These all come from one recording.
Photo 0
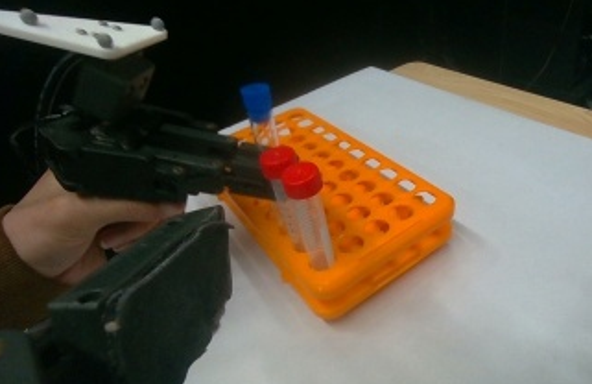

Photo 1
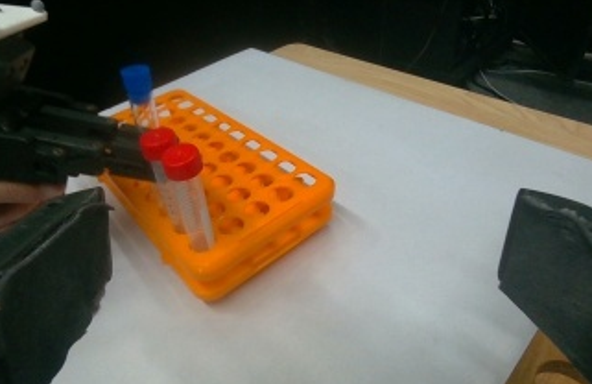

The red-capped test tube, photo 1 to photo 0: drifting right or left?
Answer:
right
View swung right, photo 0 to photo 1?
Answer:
yes
